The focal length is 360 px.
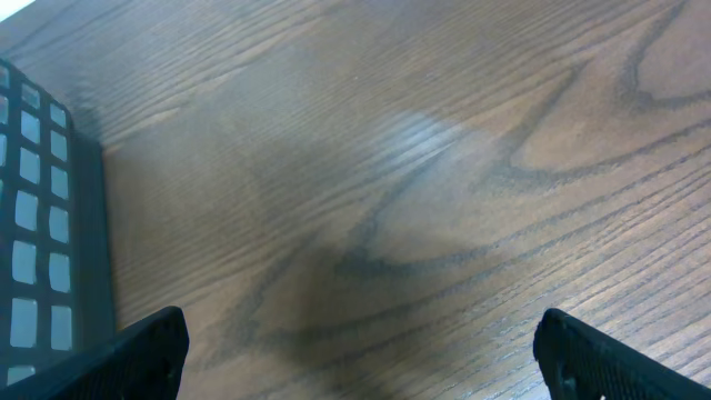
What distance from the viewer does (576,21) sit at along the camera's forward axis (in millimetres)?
261

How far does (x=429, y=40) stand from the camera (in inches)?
11.31

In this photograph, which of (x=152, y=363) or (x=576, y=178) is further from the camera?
(x=576, y=178)

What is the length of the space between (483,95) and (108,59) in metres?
0.39

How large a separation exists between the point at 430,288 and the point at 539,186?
0.09 metres

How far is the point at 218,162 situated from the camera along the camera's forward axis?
0.949ft

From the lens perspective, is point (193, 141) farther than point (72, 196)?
Yes

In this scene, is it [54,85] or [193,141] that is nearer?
[193,141]

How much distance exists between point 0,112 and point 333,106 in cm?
21.6

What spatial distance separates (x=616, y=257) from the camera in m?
0.20

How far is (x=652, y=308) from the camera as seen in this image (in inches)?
7.21

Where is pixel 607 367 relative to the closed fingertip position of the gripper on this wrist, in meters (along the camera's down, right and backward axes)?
(-0.002, 0.049, 0.027)

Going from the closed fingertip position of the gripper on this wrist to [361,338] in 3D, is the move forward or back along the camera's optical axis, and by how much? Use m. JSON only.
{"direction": "forward", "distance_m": 0.116}

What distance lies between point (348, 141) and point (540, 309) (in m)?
0.17

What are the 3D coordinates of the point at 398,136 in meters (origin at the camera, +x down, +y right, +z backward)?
(-0.046, 0.029, -0.259)

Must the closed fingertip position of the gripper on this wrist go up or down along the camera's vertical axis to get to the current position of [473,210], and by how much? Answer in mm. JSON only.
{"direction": "up", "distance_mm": 27}

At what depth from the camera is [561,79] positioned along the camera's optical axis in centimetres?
24.6

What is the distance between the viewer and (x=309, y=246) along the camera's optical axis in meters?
0.24

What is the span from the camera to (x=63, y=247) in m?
0.23

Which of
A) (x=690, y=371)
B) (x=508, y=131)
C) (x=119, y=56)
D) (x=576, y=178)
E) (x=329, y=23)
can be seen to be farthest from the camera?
(x=119, y=56)

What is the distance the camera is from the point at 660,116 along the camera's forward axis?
0.22 m

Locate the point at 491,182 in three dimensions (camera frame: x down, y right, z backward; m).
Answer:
(-0.011, 0.085, -0.229)

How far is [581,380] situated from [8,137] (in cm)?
31.3

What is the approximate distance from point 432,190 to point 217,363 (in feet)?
0.58

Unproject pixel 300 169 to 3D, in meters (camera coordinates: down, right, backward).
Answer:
(-0.023, -0.042, -0.268)

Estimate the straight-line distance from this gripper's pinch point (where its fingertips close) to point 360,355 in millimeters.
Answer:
126

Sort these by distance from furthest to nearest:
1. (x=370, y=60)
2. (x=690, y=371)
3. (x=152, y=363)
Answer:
(x=370, y=60) > (x=690, y=371) > (x=152, y=363)
